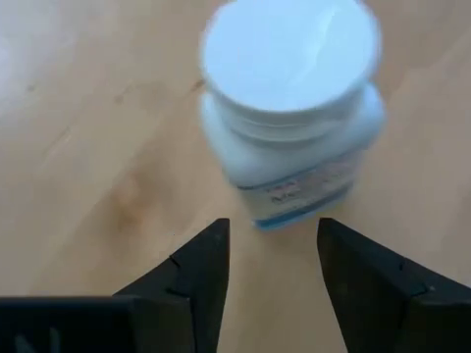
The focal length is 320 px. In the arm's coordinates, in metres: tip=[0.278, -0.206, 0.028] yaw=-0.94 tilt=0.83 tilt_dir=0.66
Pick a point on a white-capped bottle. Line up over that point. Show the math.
White-capped bottle: pixel (291, 108)
Where the gripper would land: (266, 253)
Error right in the picture ≈ 0.003 m
Error up in the picture ≈ 0.011 m
Picture right, in the arm's axes = (cos(yaw), sin(yaw)) = (cos(-0.94), sin(-0.94)) = (0.590, -0.808)
Picture up, in the arm's axes = (-sin(yaw), cos(yaw)) = (0.808, 0.590)
Move = error right × picture right + error up × picture up = 0.003 × (0.590, -0.808) + 0.011 × (0.808, 0.590) = (0.011, 0.004) m
Target = tip + move = (0.278, -0.206) + (0.011, 0.004) = (0.289, -0.202) m
Distance to move = √(0.011² + 0.004²) = 0.012 m
Lined up before the move (within 0.02 m)? 0.012 < 0.02, so yes
